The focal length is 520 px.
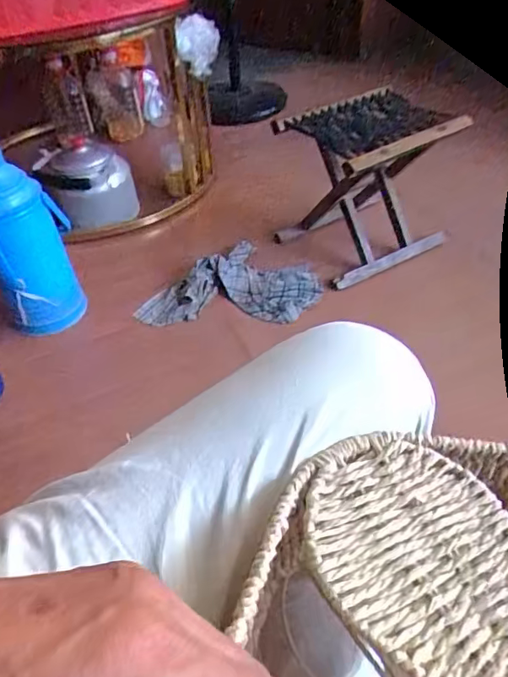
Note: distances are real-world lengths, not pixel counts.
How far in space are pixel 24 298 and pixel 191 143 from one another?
63.8cm

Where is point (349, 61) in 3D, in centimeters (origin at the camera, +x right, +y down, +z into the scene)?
(35.2, -101.8, 192.7)

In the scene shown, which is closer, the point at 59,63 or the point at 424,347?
the point at 424,347

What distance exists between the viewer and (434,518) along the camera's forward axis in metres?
0.282

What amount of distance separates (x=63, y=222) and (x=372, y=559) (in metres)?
0.984

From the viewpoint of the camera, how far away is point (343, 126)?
117.5 centimetres

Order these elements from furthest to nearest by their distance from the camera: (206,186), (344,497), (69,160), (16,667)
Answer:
(206,186)
(69,160)
(344,497)
(16,667)

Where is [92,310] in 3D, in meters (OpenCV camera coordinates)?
(-0.348, -0.061, 1.128)

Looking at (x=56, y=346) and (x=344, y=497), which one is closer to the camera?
(x=344, y=497)

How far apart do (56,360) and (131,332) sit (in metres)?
0.158

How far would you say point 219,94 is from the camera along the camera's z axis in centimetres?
197.4

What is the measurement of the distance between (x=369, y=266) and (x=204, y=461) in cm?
94.5

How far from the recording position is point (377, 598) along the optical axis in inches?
9.86

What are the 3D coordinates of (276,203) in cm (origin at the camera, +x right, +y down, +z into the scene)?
(5.6, -34.2, 132.3)

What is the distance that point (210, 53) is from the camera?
133.3cm

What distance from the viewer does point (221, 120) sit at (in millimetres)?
2086

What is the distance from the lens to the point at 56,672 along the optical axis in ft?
0.486

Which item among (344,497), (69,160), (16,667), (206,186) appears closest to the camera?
(16,667)

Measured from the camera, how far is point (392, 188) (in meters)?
1.153

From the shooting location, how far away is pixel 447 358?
3.662 ft

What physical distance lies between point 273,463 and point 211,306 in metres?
0.830

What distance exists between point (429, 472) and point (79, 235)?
1243mm

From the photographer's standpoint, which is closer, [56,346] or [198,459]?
[198,459]
